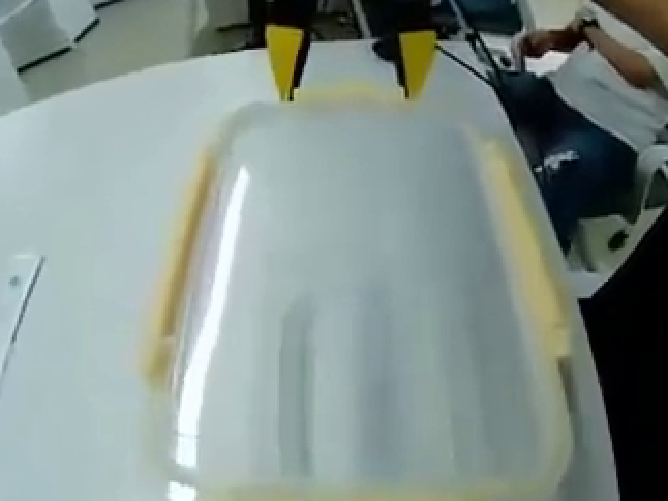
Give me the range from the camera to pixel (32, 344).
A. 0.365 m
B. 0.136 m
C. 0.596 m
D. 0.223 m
A. 0.365 m

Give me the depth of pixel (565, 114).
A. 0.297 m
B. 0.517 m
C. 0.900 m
C. 0.900 m

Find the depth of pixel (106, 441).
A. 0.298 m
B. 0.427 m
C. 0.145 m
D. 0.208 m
A. 0.298 m

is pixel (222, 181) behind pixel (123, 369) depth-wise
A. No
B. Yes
A. No

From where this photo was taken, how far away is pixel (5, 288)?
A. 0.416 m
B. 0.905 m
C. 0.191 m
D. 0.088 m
A. 0.416 m

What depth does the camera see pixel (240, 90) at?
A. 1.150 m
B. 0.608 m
B. 0.608 m

